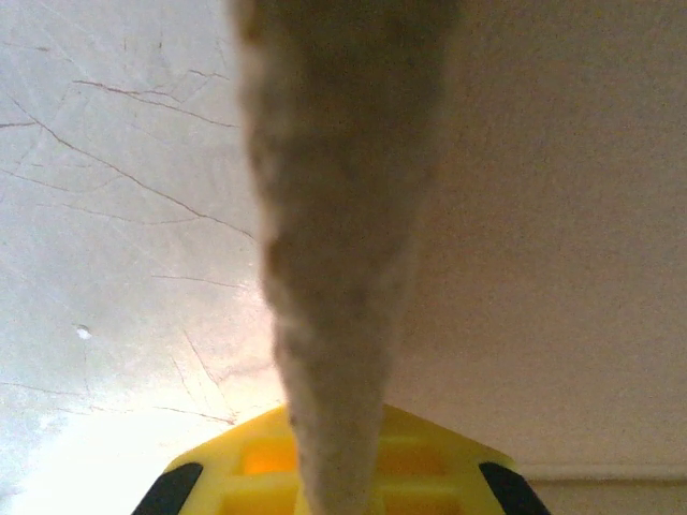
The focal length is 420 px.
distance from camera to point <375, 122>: 9.9 centimeters.
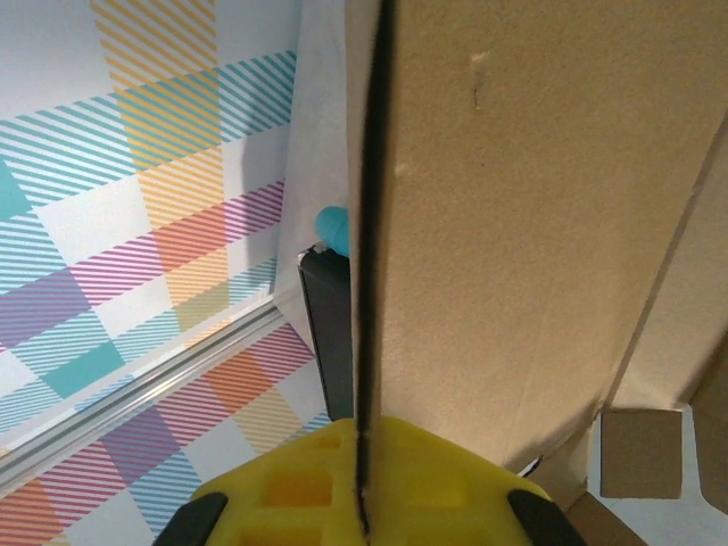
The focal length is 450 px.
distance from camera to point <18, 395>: 54.0 centimeters.
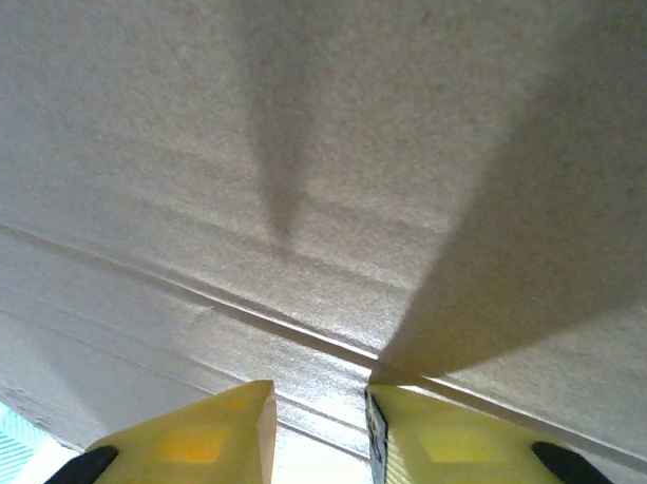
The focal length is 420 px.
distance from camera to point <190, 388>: 13.9 centimeters.
